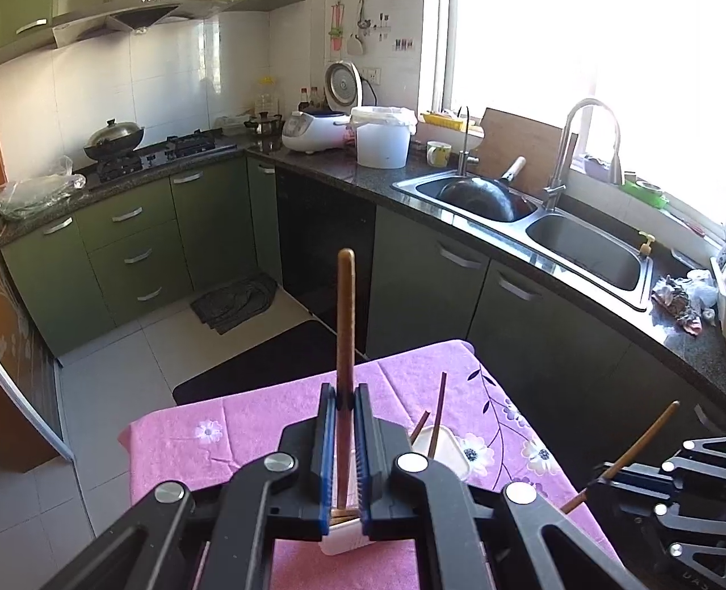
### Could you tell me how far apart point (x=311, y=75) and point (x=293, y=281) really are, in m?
1.17 m

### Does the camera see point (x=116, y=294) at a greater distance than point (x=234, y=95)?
no

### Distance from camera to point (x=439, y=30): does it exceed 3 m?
no

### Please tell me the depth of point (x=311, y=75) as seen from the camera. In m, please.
1.68 m

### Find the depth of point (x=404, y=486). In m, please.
0.08 m

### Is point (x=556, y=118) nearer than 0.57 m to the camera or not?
no

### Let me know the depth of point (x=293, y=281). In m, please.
1.70 m

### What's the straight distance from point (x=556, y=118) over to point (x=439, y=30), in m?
0.67 m

